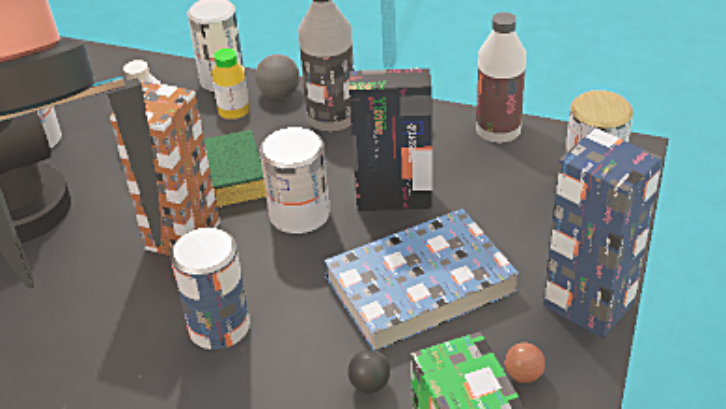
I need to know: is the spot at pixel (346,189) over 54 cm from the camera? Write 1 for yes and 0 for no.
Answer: 1
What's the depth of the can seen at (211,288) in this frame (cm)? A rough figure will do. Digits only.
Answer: 97
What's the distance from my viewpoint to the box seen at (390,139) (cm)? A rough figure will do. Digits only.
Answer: 111
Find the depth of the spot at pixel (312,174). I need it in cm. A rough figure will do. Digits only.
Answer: 111
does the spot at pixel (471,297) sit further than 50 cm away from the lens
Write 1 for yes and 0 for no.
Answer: 1
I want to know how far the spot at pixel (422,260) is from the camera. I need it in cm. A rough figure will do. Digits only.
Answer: 108
